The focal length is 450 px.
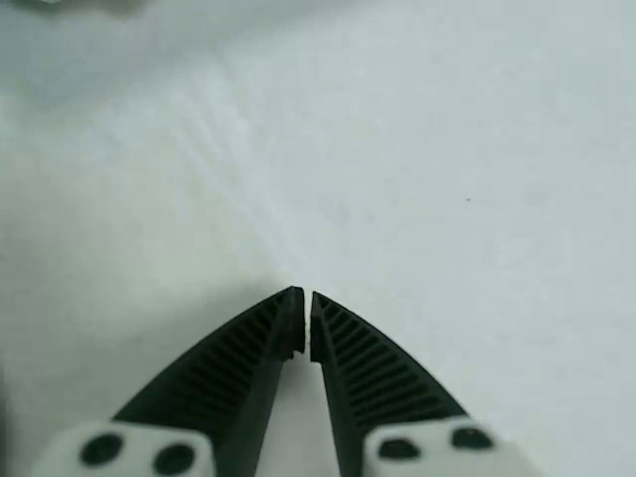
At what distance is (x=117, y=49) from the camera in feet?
0.470

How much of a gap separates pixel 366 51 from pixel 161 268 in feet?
0.309

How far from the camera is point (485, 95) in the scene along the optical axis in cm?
14.3

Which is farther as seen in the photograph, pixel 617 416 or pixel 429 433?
pixel 617 416

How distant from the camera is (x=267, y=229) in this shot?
0.456 ft

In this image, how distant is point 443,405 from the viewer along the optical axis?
86 mm

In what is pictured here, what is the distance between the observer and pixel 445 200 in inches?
5.53

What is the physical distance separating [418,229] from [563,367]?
0.198 ft

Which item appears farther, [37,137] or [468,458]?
[37,137]

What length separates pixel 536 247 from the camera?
0.457 feet

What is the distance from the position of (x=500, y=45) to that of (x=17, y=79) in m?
0.155

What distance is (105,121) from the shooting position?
0.141 m

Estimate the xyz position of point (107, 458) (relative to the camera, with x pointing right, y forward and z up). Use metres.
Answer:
(-0.035, 0.071, -0.035)

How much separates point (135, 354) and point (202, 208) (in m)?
0.048

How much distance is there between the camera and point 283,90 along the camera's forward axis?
143 mm

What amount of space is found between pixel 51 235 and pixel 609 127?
0.584 ft

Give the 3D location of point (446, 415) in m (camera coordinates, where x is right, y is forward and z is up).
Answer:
(0.022, 0.083, -0.033)

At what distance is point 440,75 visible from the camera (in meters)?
0.144

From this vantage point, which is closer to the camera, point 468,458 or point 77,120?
point 468,458

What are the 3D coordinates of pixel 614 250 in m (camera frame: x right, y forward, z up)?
(0.089, 0.139, -0.004)

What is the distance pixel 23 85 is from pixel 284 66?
0.273ft
